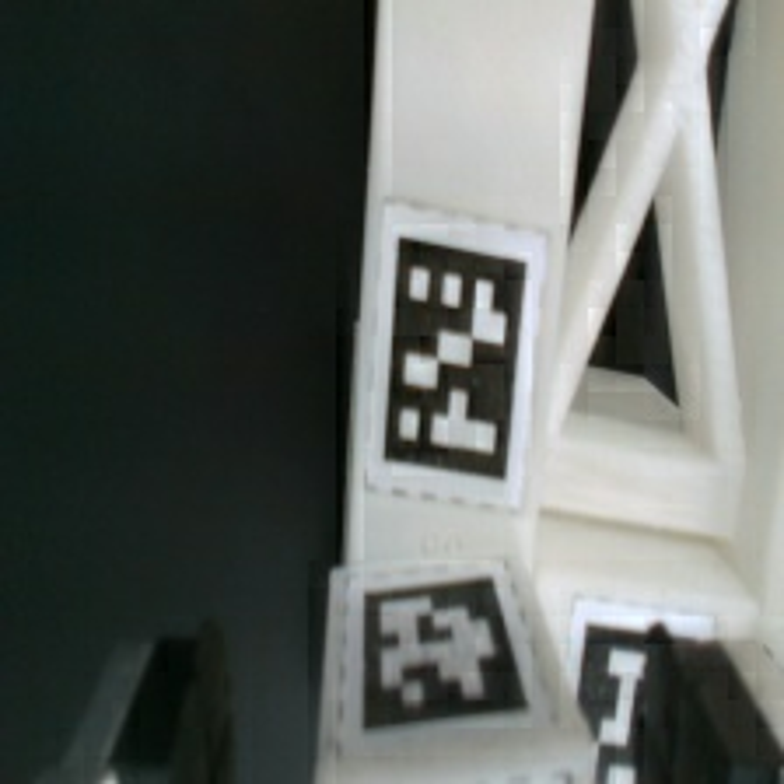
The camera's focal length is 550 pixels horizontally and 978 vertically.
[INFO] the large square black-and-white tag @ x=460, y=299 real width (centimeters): 2
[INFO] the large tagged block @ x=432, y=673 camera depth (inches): 3
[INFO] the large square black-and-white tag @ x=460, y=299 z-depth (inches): 3
